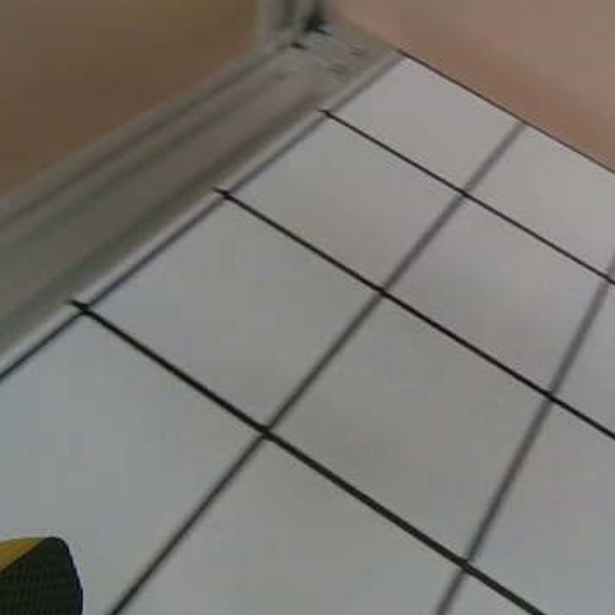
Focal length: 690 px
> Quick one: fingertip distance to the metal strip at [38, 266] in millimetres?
282 millimetres
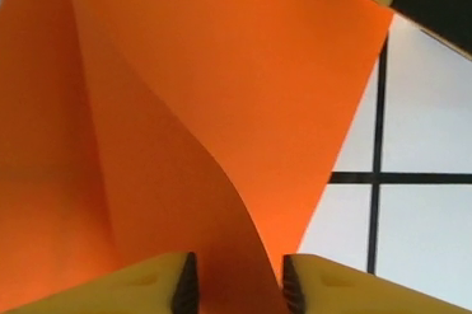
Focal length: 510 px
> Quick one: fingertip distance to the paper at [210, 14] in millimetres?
75 millimetres
